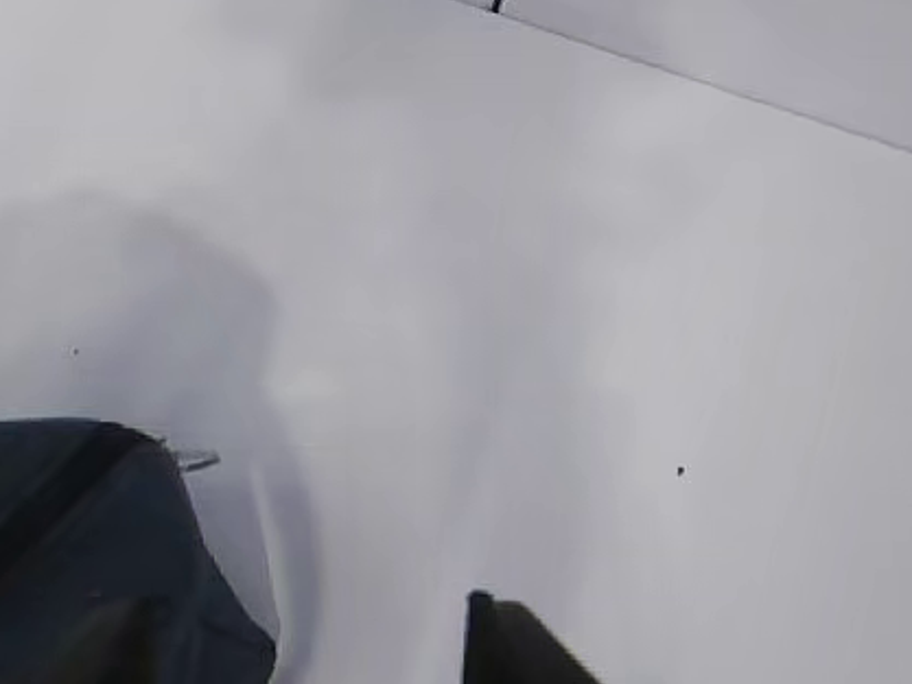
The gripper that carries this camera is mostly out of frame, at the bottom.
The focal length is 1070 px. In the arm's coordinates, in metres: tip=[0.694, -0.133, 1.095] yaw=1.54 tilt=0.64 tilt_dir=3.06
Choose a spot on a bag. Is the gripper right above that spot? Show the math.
Bag: pixel (51, 671)
Going straight down, the gripper lands at: (261, 681)
Error right in the image ≈ -0.025 m
Error up in the image ≈ 0.001 m
Image right, in the arm's axes = (cos(yaw), sin(yaw)) = (cos(1.54), sin(1.54)) = (0.031, 1.000)
Image up, in the arm's axes = (-sin(yaw), cos(yaw)) = (-1.000, 0.031)
Move = error right · image right + error up · image up = -0.025 · (0.031, 1.000) + 0.001 · (-1.000, 0.031) = (-0.002, -0.025) m
Goal = tip + move = (0.694, -0.133) + (-0.002, -0.025) = (0.692, -0.158) m
Distance to move = √((-0.002)² + (-0.025)²) = 0.025 m
Lined up (within 0.02 m)? 0.025 ≥ 0.02, so no
